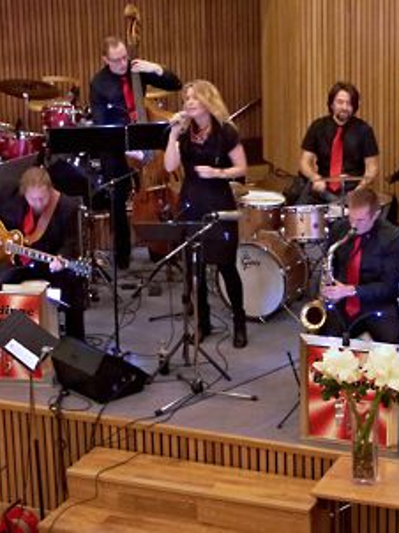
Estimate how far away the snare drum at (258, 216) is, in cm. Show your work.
Edge pixels: (249, 190), (249, 240)
Real size ≈ 30.8 cm
Size in the image = 240 − 190 = 50 px
Focal length ≈ 1380 px
Depth = focal length × real size ÷ size in the image = 1380 × 30.8 ÷ 50 = 850.1 cm
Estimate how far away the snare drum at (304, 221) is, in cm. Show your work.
Edge pixels: (282, 222), (326, 222)
Real size ≈ 27.2 cm
Size in the image = 326 − 282 = 44 px
Depth = focal length × real size ÷ size in the image = 1380 × 27.2 ÷ 44 = 853.1 cm
